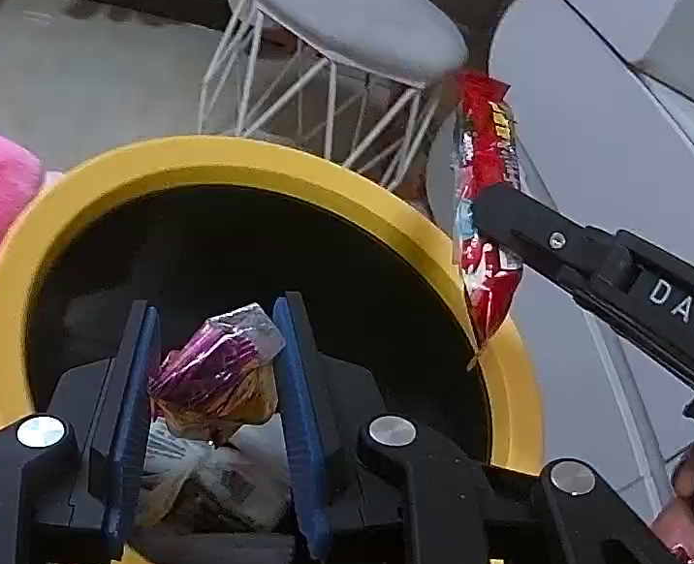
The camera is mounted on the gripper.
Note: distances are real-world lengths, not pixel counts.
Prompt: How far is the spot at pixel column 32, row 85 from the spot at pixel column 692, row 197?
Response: approx. 111.2 centimeters

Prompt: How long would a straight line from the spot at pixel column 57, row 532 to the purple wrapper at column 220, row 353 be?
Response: approx. 5.2 centimeters

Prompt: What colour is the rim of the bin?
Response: Yellow

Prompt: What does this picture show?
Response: A gripper holds a crumpled shiny wrapper over an open bin with rubbish inside, while another black gripper arm at the right holds a snack packet.

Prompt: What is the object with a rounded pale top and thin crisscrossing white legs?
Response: It is a stool.

